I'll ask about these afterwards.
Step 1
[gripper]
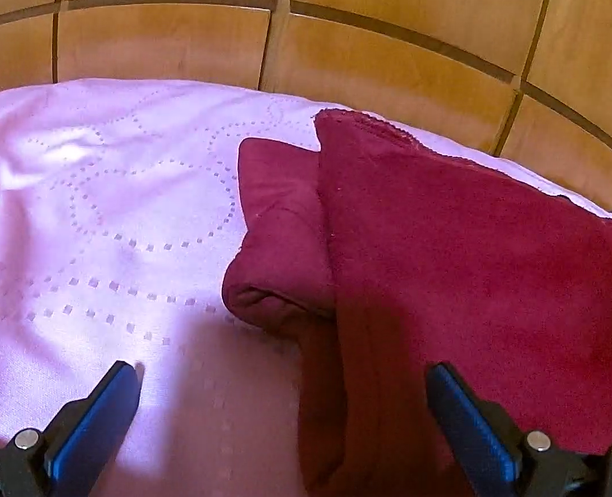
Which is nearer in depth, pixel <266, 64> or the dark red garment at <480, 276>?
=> dark red garment at <480, 276>
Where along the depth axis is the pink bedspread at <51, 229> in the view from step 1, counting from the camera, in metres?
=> 0.153
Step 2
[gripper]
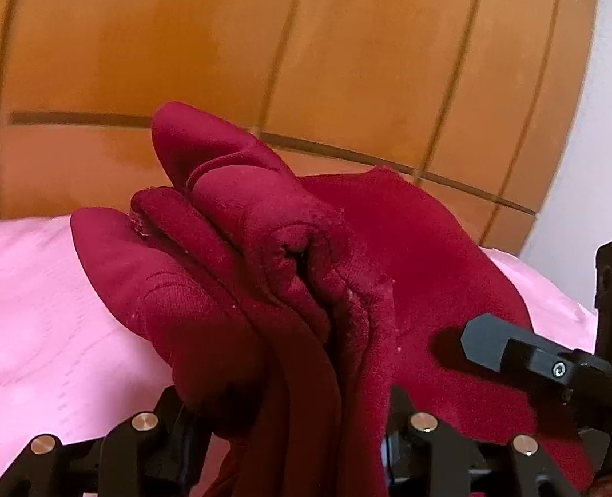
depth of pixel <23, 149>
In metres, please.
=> 0.351
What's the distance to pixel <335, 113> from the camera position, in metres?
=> 0.549
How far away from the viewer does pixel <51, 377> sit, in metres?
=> 0.185
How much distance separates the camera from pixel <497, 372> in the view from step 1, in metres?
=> 0.118
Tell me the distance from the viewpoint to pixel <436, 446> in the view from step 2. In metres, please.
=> 0.069
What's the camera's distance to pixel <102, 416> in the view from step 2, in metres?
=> 0.175
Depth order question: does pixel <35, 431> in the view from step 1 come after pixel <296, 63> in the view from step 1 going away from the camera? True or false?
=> false
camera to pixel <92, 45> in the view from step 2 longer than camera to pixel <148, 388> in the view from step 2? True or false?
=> true
